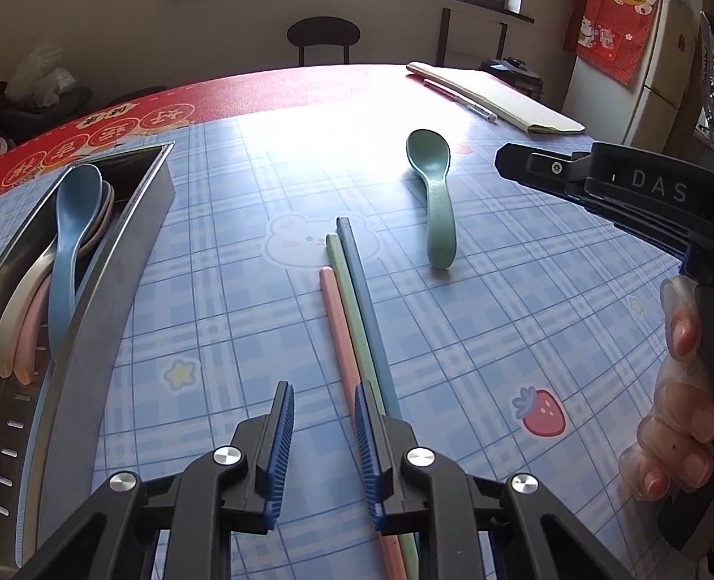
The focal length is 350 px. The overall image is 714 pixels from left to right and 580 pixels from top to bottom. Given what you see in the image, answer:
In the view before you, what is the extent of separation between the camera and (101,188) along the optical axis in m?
0.179

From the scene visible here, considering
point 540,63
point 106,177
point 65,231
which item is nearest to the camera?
point 65,231

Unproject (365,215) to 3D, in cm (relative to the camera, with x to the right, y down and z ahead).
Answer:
(0.6, -4.7, 22.0)

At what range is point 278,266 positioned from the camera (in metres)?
0.184

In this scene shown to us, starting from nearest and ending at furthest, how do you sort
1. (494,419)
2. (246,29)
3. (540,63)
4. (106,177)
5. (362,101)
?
(494,419), (106,177), (362,101), (246,29), (540,63)

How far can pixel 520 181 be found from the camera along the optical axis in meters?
0.150

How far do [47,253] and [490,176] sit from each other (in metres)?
0.335

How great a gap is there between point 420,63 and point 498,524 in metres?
0.614

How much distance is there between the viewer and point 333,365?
0.487 feet

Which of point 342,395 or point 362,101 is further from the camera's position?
point 362,101

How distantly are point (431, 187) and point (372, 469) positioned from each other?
181 mm

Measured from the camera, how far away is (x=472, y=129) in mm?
348

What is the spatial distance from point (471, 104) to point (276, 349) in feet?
1.342

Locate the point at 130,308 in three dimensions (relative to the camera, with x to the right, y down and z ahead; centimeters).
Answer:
(-11.9, 0.9, 15.6)

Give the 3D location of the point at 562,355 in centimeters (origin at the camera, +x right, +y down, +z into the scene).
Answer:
(11.1, 3.3, 16.1)

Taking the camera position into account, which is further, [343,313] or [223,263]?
[223,263]

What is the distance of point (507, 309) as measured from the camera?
178 mm

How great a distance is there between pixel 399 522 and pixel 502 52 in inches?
71.96

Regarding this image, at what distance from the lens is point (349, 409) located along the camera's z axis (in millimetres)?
135

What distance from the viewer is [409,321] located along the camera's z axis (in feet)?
0.550

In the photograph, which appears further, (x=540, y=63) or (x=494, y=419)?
(x=540, y=63)

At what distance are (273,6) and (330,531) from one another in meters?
1.324

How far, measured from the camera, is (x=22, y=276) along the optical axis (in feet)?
0.449
